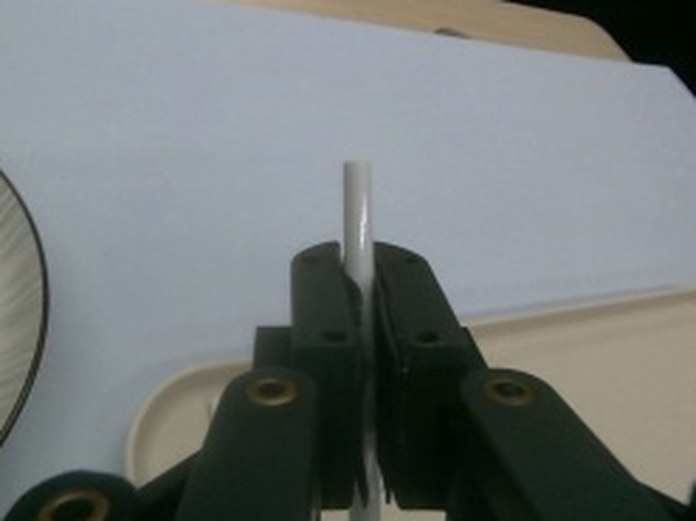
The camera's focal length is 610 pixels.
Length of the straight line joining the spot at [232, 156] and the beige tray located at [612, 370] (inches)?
8.6 inches
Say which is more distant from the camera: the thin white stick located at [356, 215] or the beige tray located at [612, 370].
the beige tray
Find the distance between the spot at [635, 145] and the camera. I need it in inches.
19.4 inches
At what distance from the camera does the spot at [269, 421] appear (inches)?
2.6 inches
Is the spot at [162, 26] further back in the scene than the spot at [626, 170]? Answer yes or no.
no
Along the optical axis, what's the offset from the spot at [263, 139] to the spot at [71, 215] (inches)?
-2.9 inches
